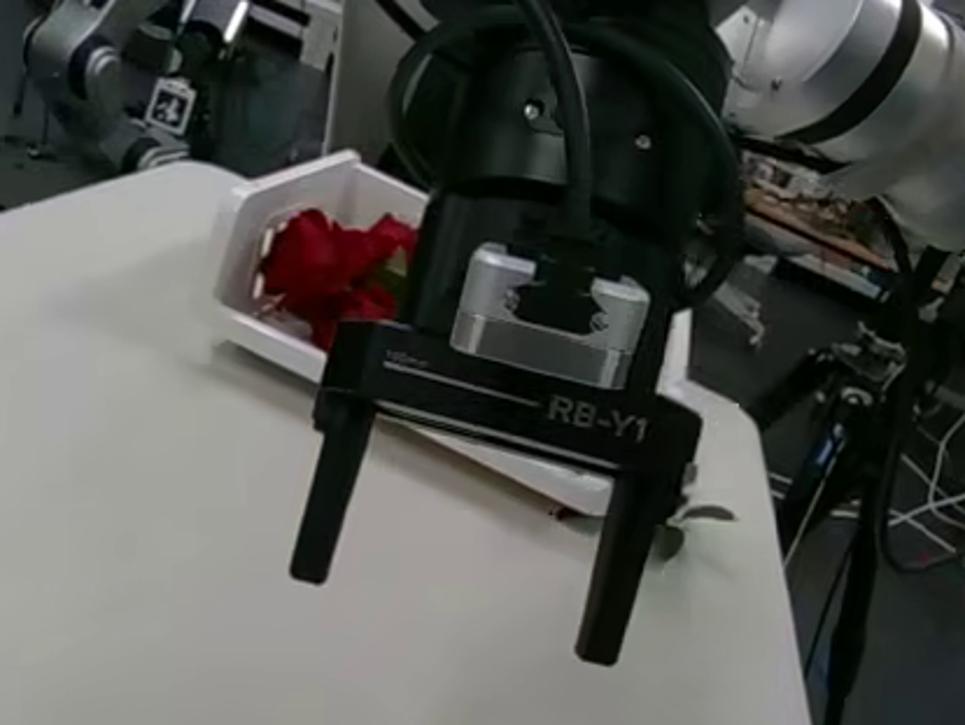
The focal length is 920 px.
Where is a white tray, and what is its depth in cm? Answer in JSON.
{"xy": [248, 220], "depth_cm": 69.6}
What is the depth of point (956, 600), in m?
2.637
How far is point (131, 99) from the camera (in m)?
2.124
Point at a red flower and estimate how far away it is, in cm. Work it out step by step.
Location: (318, 271)
Endpoints: (266, 256), (390, 291)
Size in pixels = √((390 - 266)² + (291 - 256)²) = 129 px
Actual size ≈ 10.2 cm
Distance from the camera = focal length · actual size / size in pixels = 920 · 10.2 / 129 = 72.7 cm
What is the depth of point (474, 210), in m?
0.283
